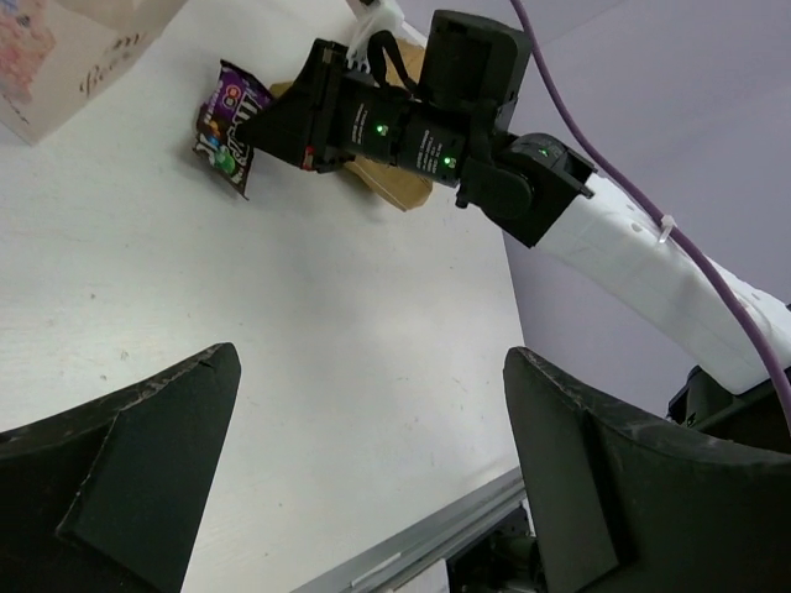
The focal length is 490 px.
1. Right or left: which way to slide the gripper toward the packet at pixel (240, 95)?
Easy: left.
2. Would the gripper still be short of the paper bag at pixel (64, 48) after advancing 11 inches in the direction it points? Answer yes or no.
no
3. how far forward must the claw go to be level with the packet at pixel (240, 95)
Around 33.2 centimetres to go.
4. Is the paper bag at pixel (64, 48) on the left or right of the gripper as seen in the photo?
Confirmed: left.
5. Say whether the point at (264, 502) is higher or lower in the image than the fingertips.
The point at (264, 502) is lower in the image.
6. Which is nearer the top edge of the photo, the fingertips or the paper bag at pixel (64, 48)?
The paper bag at pixel (64, 48) is nearer the top of the photo than the fingertips.
